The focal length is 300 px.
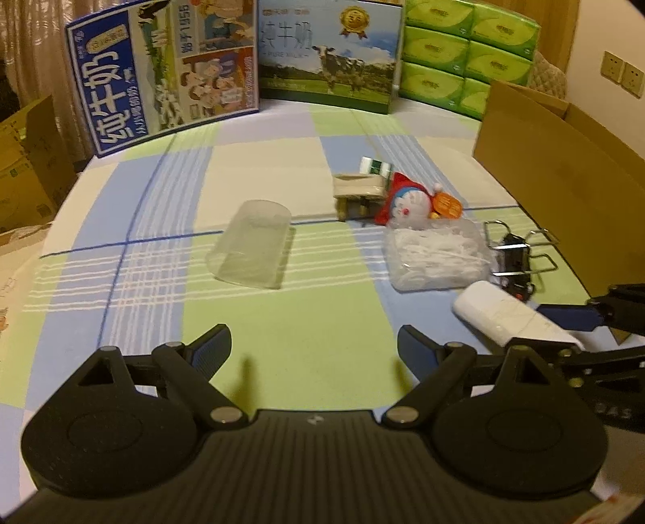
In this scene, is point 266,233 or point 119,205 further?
point 119,205

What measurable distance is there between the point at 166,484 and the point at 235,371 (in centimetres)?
15.1

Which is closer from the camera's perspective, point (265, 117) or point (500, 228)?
point (500, 228)

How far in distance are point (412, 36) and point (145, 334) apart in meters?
0.638

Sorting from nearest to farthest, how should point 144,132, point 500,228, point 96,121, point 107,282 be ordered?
point 107,282, point 500,228, point 96,121, point 144,132

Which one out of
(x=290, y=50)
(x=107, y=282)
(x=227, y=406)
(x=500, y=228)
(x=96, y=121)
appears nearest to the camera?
(x=227, y=406)

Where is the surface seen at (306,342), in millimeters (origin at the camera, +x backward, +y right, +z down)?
(-198, -6, 59)

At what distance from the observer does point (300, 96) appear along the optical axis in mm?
493

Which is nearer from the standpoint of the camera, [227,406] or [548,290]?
[227,406]

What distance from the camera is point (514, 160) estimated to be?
12.25 inches

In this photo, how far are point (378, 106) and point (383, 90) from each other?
1.23 inches

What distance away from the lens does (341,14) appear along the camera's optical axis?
36.3cm

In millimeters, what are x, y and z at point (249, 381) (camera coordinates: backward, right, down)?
(-177, -42, 80)

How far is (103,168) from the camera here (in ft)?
1.142

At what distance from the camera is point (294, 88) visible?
484mm

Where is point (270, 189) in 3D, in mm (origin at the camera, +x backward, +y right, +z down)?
(-314, -47, -71)

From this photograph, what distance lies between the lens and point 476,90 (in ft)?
1.546

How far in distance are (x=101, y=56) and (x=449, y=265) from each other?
0.486 meters

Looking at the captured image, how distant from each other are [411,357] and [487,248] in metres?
0.161

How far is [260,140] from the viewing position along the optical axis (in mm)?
391

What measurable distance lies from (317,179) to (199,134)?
0.703 feet

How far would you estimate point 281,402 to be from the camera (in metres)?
0.168

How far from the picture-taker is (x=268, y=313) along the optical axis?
0.699 feet
